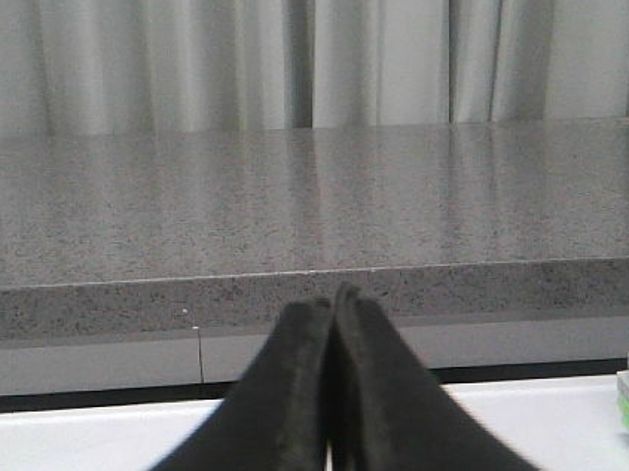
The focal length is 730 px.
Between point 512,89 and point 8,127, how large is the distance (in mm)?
788

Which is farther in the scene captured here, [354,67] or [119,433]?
[354,67]

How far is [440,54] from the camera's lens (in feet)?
3.623

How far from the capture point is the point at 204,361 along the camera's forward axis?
0.548m

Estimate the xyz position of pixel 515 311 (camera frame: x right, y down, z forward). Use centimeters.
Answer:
(14.7, 5.5, 53.8)

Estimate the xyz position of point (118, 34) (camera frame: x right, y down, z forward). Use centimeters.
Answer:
(-29.8, -30.5, 109.8)

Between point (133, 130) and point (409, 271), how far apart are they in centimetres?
74.8

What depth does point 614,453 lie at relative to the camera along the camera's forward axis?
468 millimetres

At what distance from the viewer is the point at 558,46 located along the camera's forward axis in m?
1.152

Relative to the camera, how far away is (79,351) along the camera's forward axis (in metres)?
0.539

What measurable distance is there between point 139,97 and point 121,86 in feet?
0.107

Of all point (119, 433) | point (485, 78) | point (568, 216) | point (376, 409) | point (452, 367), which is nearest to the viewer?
point (376, 409)

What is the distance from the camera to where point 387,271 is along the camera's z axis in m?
0.525

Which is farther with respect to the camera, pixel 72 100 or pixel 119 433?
pixel 72 100

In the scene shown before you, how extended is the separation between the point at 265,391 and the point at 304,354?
13mm

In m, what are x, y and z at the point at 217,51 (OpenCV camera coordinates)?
(-0.150, -0.286, 1.116)

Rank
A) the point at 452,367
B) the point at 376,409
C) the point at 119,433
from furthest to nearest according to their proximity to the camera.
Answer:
the point at 452,367 > the point at 119,433 > the point at 376,409

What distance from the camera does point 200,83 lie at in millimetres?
1112

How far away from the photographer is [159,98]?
1.143m

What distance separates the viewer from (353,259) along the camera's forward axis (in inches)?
21.42

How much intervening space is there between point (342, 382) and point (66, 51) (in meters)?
1.110

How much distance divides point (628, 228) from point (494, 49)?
0.605 metres

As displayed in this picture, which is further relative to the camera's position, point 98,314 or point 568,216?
point 568,216
